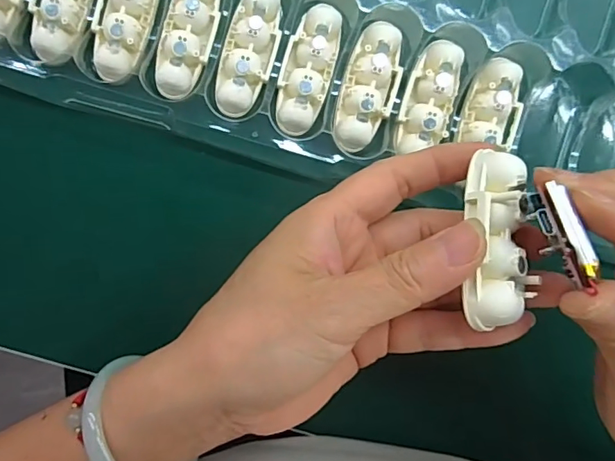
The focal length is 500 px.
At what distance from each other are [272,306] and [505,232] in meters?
0.085

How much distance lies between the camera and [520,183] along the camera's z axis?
18.5 centimetres

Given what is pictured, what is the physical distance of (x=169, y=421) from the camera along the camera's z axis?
0.621 ft

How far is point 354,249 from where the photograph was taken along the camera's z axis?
0.657ft

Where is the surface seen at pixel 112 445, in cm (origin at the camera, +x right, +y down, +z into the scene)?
(-7.7, 8.3, 19.2)

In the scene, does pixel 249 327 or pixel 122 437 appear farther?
pixel 122 437

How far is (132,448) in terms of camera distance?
0.192 meters

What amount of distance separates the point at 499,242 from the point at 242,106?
131mm

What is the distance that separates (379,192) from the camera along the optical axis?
203 mm

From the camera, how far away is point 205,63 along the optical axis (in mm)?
239

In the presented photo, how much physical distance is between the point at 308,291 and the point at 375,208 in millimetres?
51

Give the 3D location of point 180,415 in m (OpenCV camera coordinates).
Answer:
(-0.049, 0.069, 0.187)

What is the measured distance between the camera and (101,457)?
18.9 cm

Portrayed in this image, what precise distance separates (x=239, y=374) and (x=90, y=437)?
73mm

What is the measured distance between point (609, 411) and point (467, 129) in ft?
0.436

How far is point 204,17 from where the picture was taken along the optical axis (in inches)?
9.23

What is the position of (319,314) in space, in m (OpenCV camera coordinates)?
(0.003, 0.027, 0.169)

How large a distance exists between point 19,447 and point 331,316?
6.37 inches

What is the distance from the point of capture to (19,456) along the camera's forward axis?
0.713 feet
